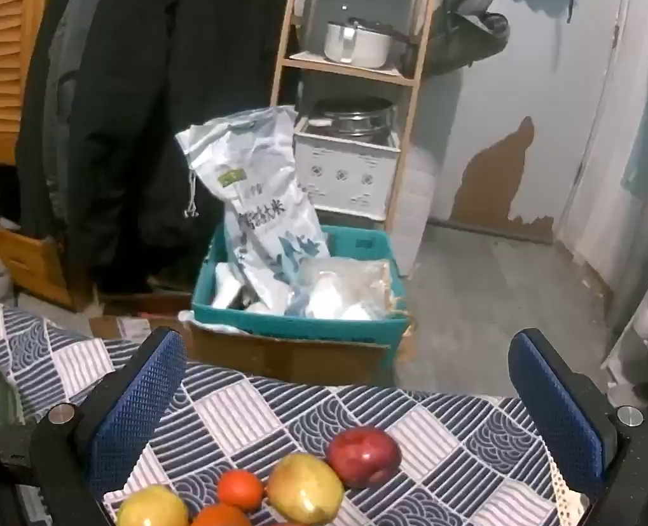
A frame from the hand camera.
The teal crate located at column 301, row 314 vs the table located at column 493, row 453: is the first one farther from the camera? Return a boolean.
True
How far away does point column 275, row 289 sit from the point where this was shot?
It's about 67.4 cm away.
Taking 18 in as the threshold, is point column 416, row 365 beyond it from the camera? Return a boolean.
True
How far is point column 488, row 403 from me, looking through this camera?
I'd estimate 45.4 cm.
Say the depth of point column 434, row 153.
111.0 cm from the camera.
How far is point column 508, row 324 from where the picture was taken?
Around 122.4 cm.
